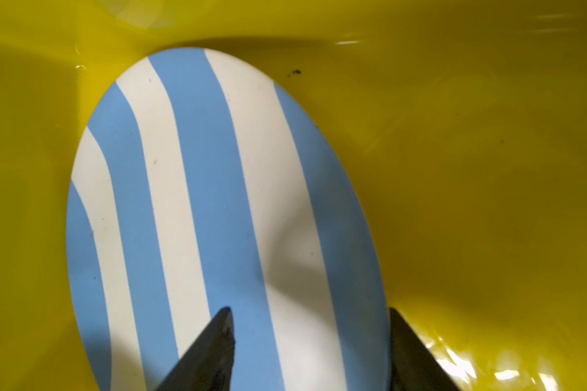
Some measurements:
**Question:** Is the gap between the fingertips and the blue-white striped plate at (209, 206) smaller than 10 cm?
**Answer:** Yes

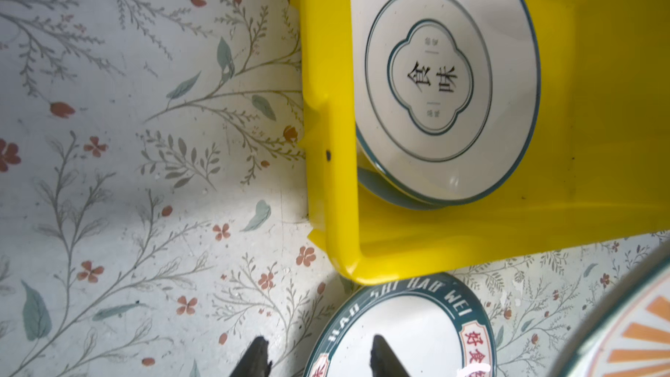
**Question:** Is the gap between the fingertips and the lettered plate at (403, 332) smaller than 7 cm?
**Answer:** No

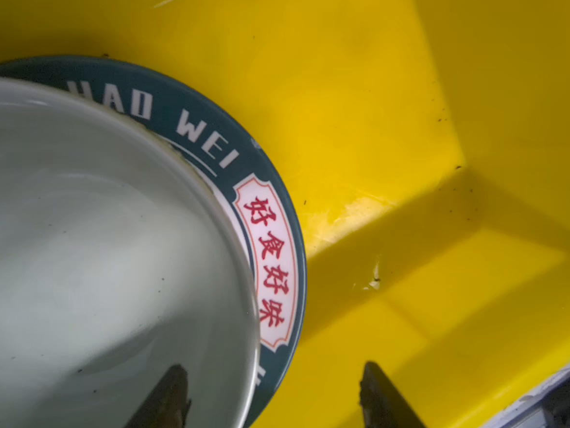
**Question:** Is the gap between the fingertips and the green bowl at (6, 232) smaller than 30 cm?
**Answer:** Yes

